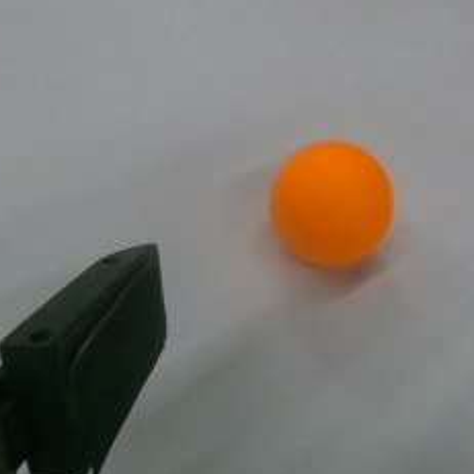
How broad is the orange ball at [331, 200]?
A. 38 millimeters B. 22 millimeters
A
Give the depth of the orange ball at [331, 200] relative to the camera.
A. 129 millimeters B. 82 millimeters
A
